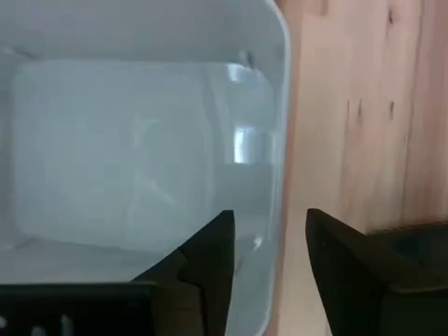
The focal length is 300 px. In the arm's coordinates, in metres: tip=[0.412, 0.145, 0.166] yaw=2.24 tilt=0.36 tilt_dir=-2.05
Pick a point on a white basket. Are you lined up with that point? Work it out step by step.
White basket: at (127, 140)
Spot straight below the gripper: (281, 188)
Gap right in the picture ≈ -0.145 m
Gap up in the picture ≈ 0.045 m
Picture right, in the arm's axes = (cos(yaw), sin(yaw)) = (cos(2.24), sin(2.24)) = (-0.620, 0.784)
Picture up, in the arm's axes = (-sin(yaw), cos(yaw)) = (-0.784, -0.620)
Move = gap right · picture right + gap up · picture up = -0.145 · (-0.620, 0.784) + 0.045 · (-0.784, -0.620) = (0.055, -0.142) m
Goal = tip + move = (0.412, 0.145) + (0.055, -0.142) = (0.467, 0.003) m
Distance to move = √(0.055² + (-0.142)²) = 0.152 m
Lined up (within 0.02 m)? 0.152 ≥ 0.02, so no
